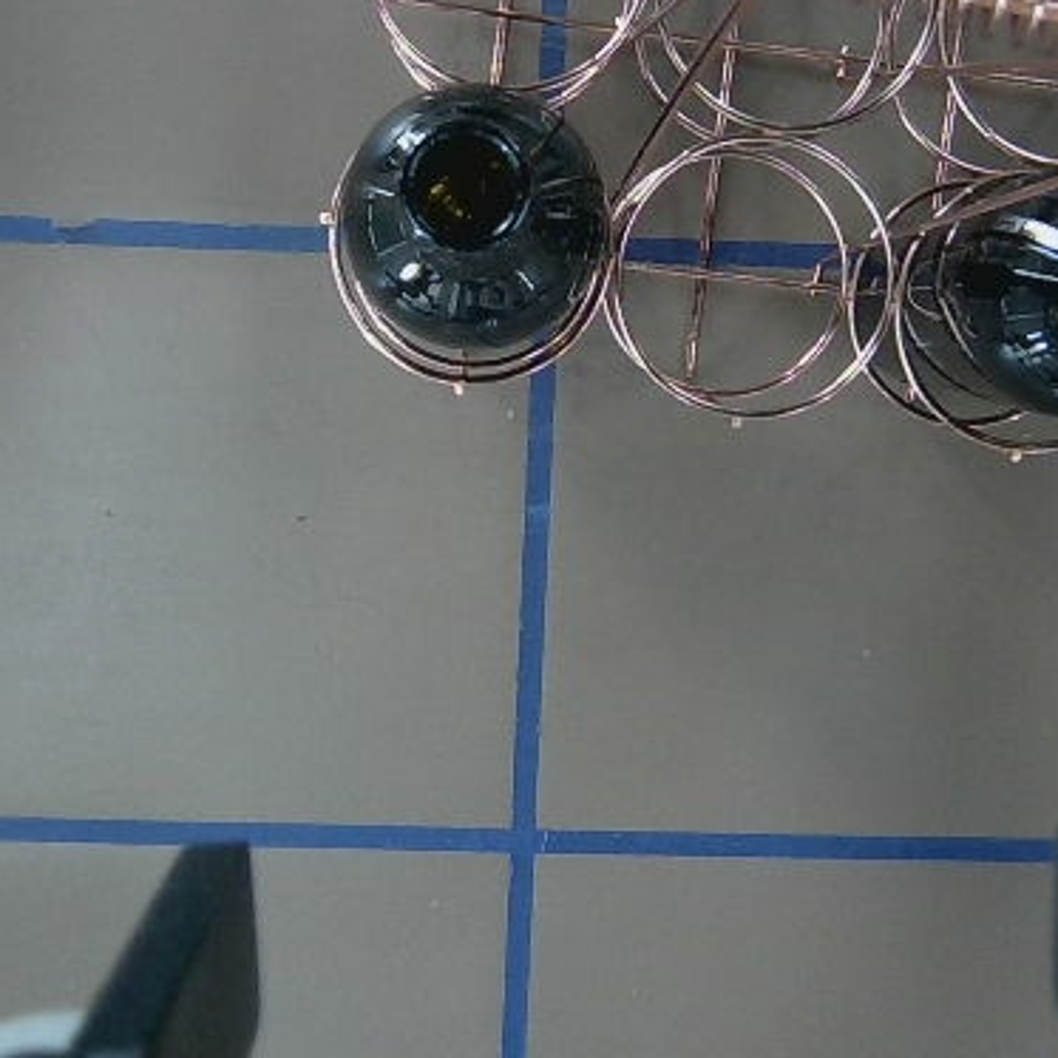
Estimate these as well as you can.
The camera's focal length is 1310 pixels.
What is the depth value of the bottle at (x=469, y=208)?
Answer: 254 millimetres
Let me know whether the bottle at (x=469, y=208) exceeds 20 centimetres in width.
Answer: no
